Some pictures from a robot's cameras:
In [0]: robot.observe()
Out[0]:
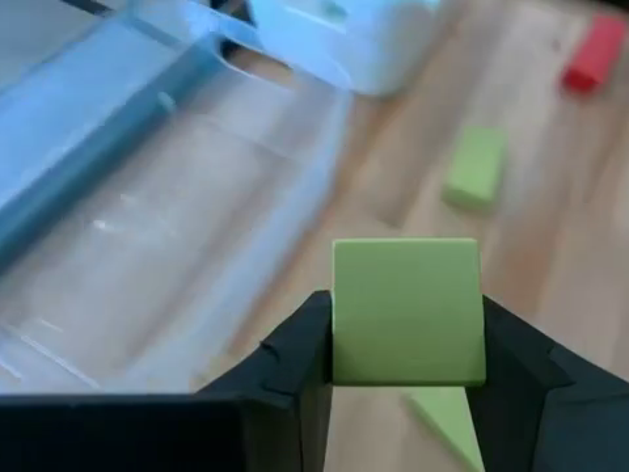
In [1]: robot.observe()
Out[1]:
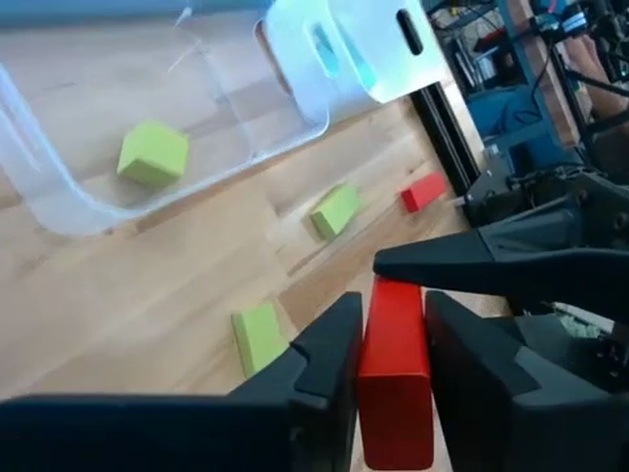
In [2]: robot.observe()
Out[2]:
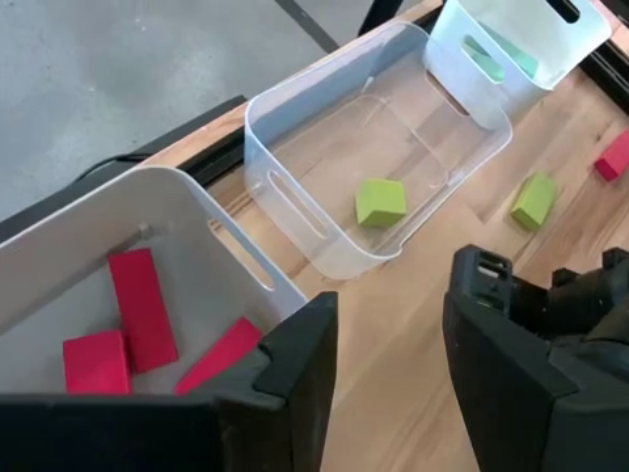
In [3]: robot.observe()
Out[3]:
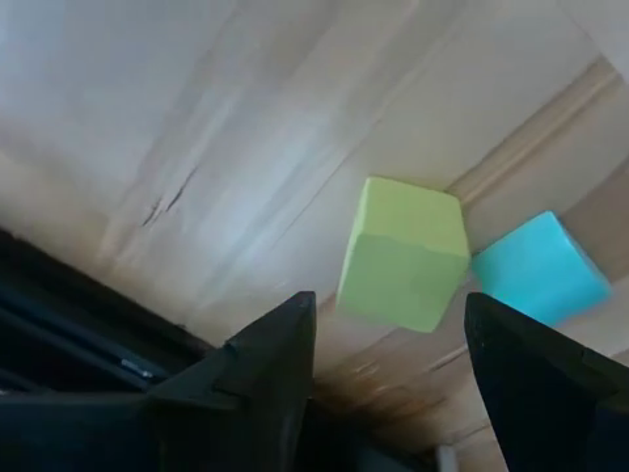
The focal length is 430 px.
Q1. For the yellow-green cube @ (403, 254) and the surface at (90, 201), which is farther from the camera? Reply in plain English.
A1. Seen from the camera, of the yellow-green cube @ (403, 254) and the surface at (90, 201) the further one is the surface at (90, 201).

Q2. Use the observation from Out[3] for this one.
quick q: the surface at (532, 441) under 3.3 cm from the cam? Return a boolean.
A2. False

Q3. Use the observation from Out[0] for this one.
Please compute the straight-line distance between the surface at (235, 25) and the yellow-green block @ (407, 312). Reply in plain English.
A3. Measured point to point, the surface at (235, 25) and the yellow-green block @ (407, 312) are 29.9 cm apart.

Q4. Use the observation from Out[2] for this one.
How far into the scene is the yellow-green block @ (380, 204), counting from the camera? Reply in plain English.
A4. Seen from the camera, the yellow-green block @ (380, 204) lies at a depth of 32.9 cm.

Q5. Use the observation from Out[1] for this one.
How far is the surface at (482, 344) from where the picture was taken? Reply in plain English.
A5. The surface at (482, 344) is at a depth of 7.4 cm.

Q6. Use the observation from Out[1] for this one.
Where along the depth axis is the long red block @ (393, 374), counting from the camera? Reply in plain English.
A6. The distance between the camera and the long red block @ (393, 374) comes out to 7.8 cm.

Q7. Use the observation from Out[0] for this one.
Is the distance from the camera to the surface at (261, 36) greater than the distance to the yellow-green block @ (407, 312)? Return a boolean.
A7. True

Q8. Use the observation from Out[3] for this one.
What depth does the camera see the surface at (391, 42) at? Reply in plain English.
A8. Looking through the camera, the surface at (391, 42) is about 10.2 cm away.

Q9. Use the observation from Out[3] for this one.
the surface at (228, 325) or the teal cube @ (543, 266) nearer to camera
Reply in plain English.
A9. Of the surface at (228, 325) and the teal cube @ (543, 266), the shallower in depth is the teal cube @ (543, 266).

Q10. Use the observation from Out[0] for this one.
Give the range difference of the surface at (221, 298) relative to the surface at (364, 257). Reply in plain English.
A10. The depth gap between the surface at (364, 257) and the farther surface at (221, 298) is 14.9 cm.

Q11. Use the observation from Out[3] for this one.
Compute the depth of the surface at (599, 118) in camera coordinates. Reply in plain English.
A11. In camera coordinates, the surface at (599, 118) has a depth of 10.1 cm.

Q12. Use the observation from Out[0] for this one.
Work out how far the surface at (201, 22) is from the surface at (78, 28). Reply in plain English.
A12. A straight line from the surface at (201, 22) to the surface at (78, 28) would be 12.9 cm long.

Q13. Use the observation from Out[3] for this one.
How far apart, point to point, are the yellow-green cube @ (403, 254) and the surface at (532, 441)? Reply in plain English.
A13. The estimated distance from the surface at (532, 441) to the yellow-green cube @ (403, 254) is 4.7 cm.

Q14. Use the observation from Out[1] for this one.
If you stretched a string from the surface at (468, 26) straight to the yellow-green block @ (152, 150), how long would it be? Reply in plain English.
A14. Straight-line distance, the surface at (468, 26) to the yellow-green block @ (152, 150): 287.0 cm.

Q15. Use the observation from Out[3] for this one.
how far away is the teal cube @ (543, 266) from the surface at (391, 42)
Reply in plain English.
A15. The actual distance between the surface at (391, 42) and the teal cube @ (543, 266) is close to 7.5 cm.

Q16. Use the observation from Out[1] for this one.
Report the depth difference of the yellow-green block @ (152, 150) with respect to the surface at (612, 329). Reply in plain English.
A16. Along the depth axis, the yellow-green block @ (152, 150) lies beyond the surface at (612, 329) by 13.2 cm.

